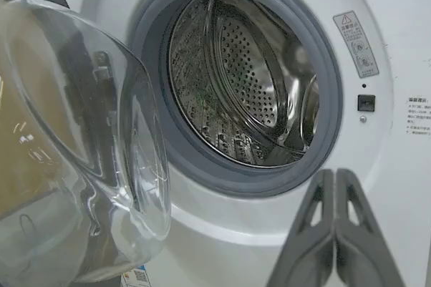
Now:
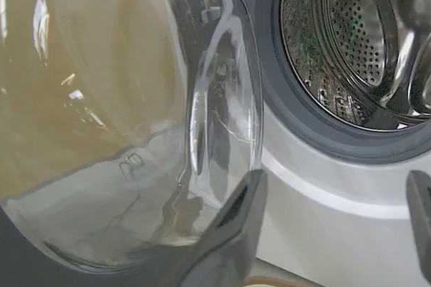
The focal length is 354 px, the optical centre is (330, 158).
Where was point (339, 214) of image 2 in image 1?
[239, 246]
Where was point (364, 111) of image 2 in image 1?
[263, 150]
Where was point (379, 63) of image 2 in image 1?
[272, 106]
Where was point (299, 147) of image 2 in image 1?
[195, 189]
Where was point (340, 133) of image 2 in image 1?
[234, 173]
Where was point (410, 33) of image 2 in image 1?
[295, 79]
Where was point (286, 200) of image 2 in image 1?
[191, 242]
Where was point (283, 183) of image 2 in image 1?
[186, 227]
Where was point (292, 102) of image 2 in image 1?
[185, 148]
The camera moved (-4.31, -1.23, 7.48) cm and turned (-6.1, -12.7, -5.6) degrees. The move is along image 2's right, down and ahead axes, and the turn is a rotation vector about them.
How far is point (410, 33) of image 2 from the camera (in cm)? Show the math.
Match in image 1: (295, 79)
Lens distortion: small
Corrected for the turn = (295, 79) rotated by (6.1, 12.7, 5.6) degrees = (384, 38)
Disparity in x = 384 - 410 = -26 px
Pixels from centre = 384 - 330 = 54 px
Depth = (focal length * move right - pixels from centre * move ahead) / disparity = (354 * (-4.31) - 54 * 7.48) / (-26) = (-1525.74 - 403.92) / (-26) = -1929.66 / (-26) = 74.2 cm
